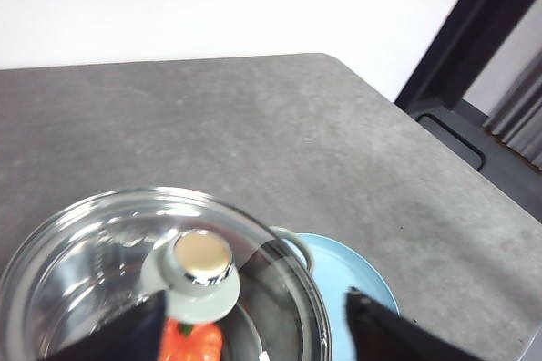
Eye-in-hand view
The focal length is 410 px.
Operator: Is the lid near <121, 245> within a radius of 59 cm around the gripper fingertips?
Robot: Yes
